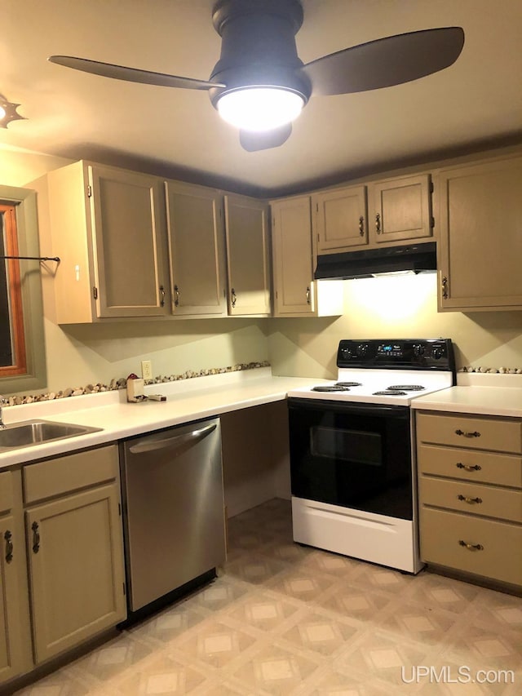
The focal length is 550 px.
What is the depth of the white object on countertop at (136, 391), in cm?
301.8
